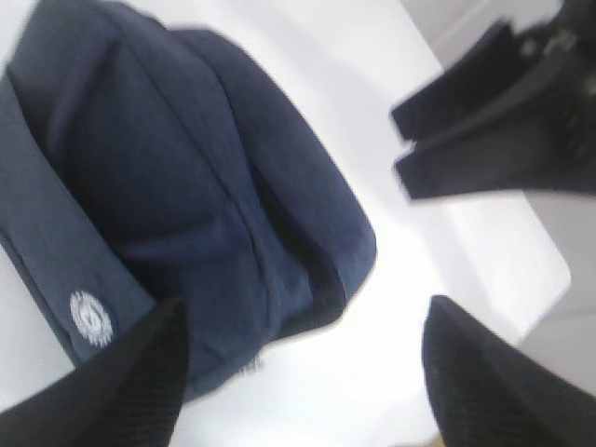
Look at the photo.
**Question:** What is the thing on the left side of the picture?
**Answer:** It is a crumpled piece of dark navy fabric, possibly a garment or a soft bag.

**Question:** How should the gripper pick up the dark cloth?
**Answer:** Pinch a raised fold gently between the fingers and lift it slowly so that it doesn't slip.

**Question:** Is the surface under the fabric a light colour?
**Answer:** Yes, it's white.

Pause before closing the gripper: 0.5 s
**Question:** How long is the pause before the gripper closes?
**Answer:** 0.5 seconds

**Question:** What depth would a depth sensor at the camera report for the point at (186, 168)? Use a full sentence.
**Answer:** Looking through the camera, the point at (186, 168) is about 20.4 centimeters away.

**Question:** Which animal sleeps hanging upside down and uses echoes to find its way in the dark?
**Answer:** Many bats sleep upside down and find their way with echoes.

